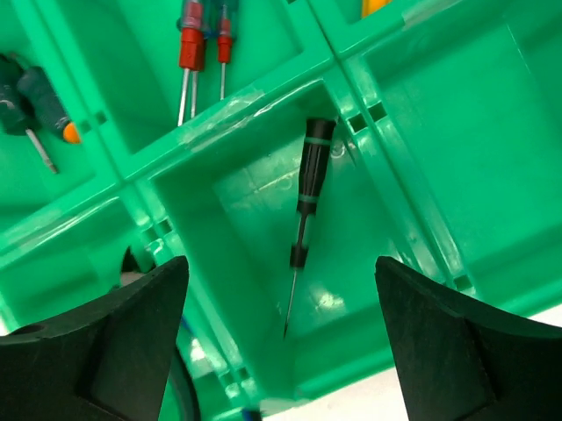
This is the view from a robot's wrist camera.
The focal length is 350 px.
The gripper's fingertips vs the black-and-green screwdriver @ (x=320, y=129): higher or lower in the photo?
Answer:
In the photo, the gripper's fingertips appear lower than the black-and-green screwdriver @ (x=320, y=129).
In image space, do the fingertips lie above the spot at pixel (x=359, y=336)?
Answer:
Yes.
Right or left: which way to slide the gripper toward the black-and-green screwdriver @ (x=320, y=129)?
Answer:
Right, that's it.
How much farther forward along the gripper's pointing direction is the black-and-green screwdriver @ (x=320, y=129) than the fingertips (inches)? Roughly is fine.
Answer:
4 inches forward.
